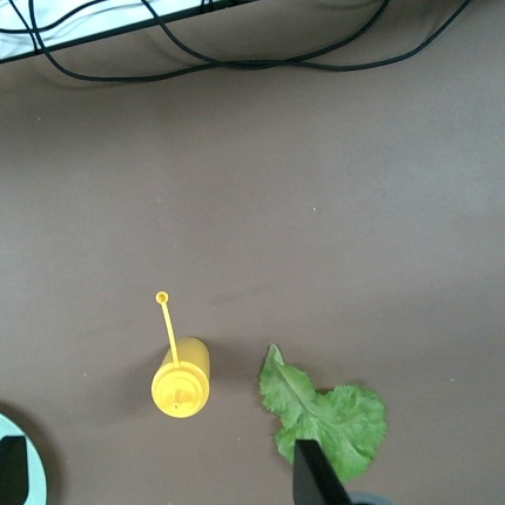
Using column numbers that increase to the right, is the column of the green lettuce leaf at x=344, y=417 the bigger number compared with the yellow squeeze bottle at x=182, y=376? yes
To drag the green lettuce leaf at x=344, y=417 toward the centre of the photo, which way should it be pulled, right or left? left
